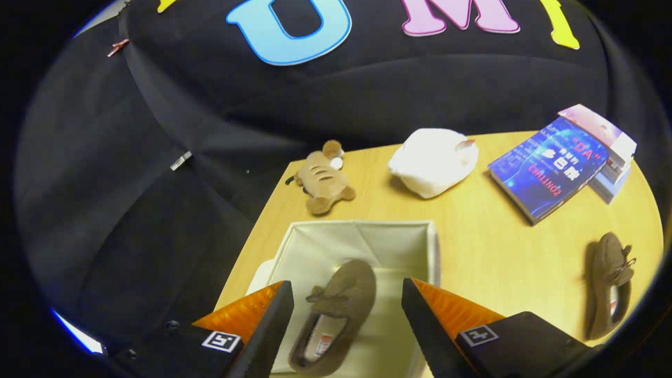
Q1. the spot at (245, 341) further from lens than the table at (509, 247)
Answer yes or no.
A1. No

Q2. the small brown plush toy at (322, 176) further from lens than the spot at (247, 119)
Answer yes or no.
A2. No

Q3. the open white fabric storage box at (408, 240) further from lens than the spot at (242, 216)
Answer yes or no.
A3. No

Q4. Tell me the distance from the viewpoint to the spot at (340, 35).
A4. 44.6 centimetres

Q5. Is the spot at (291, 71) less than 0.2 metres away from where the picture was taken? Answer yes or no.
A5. No

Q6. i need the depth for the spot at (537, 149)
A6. 32.4 centimetres

